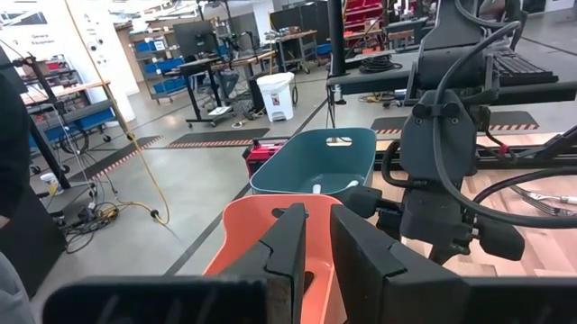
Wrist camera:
Work out how far the surface at x=108, y=74 is from the camera's viewpoint. (in feet)
17.4
From where the camera is, is the surface at x=325, y=212 the more distant one compared to the surface at x=94, y=158? Write 1 for yes and 0 for no.
0
Any idea how far the surface at x=435, y=171 is from the surface at x=253, y=22? (in feet)
20.0
The surface at x=253, y=22 is how far from the camera? (in feet)
18.4
Give me the depth of the surface at x=20, y=247. (in feet)
5.9
Give me the depth of the surface at x=435, y=171. (in feet)
0.8
What distance is the surface at x=46, y=292 from the camera at? (in feet)
6.0
